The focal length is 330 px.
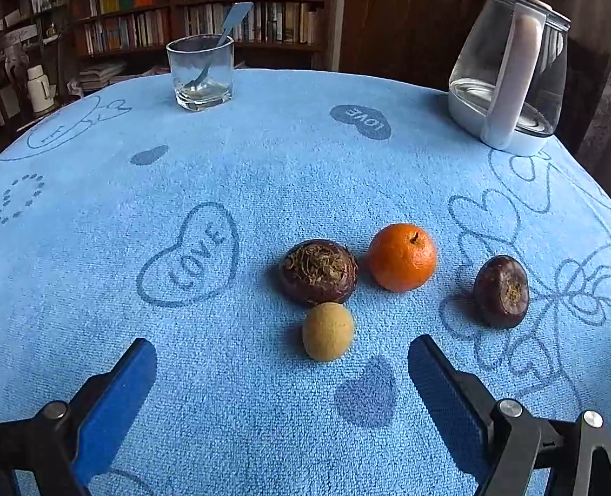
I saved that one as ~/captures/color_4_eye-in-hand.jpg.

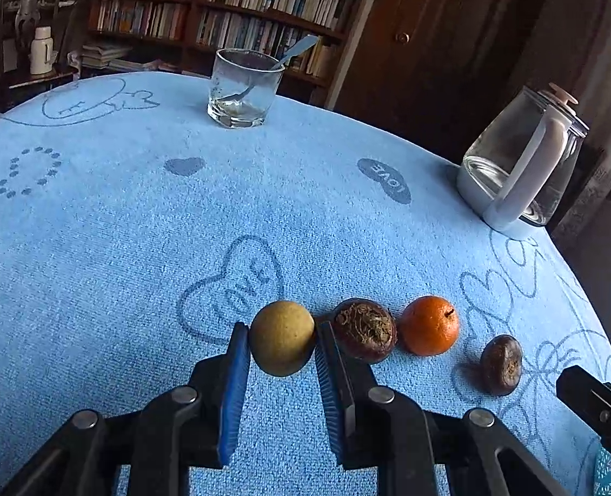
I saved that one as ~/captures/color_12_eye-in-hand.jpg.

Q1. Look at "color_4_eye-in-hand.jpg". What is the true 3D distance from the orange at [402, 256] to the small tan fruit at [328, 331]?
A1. I'd say 5.8 centimetres.

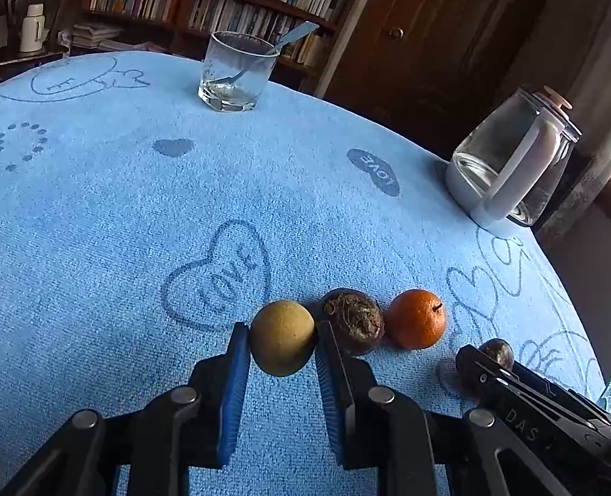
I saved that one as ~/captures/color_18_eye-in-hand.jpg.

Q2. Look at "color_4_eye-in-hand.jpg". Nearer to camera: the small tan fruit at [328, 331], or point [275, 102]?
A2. The small tan fruit at [328, 331] is in front.

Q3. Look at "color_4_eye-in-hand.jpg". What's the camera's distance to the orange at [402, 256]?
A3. About 17.0 centimetres.

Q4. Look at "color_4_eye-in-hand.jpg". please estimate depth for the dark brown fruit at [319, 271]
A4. About 16.8 centimetres from the camera.

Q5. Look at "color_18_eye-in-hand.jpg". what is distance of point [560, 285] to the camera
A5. Roughly 39.0 centimetres.

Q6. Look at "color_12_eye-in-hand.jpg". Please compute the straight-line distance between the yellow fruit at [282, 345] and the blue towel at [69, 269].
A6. Around 13.2 centimetres, point to point.

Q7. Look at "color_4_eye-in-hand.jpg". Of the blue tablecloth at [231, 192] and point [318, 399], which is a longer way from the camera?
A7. The blue tablecloth at [231, 192], by depth.

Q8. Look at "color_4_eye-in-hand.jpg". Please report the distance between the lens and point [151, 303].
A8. Its depth is about 16.6 centimetres.

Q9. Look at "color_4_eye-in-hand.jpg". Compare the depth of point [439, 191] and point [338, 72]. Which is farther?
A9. Point [338, 72] lies farther out.

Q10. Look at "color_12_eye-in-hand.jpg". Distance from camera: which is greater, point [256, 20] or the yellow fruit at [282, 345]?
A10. point [256, 20]

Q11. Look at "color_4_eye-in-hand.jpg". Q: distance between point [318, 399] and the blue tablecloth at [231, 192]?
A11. Best guess: 15.3 centimetres.

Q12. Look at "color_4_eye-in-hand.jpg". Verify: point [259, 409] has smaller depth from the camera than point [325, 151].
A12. yep

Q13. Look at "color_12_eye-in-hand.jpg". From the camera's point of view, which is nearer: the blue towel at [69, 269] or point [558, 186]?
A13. That would be the blue towel at [69, 269].

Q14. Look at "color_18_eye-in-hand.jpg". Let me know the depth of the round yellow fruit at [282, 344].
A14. Looks like 11.0 centimetres.

